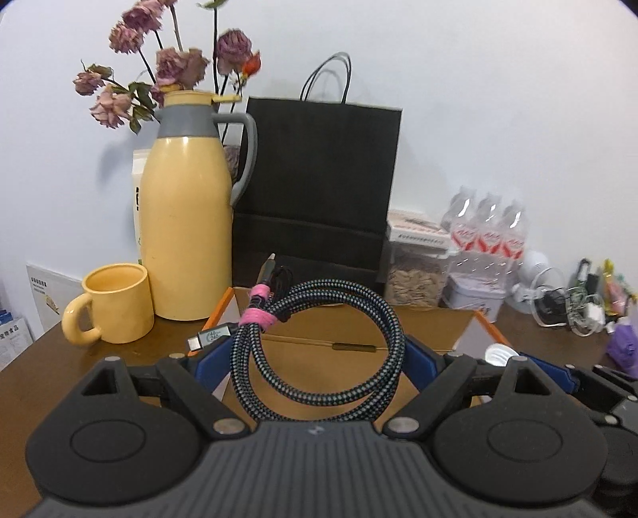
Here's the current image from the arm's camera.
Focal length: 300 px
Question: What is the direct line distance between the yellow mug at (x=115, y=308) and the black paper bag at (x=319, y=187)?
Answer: Roughly 344 mm in a straight line.

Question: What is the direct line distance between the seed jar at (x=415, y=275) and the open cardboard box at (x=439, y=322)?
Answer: Roughly 119 mm in a straight line.

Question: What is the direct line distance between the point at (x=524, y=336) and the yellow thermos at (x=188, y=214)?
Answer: Roughly 584 mm in a straight line.

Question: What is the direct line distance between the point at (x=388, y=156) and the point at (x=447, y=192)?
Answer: Roughly 193 mm in a straight line.

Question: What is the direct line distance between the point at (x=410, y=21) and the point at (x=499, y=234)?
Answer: Roughly 470 mm in a straight line.

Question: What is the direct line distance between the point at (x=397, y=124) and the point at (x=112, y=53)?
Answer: Roughly 736 mm in a straight line.

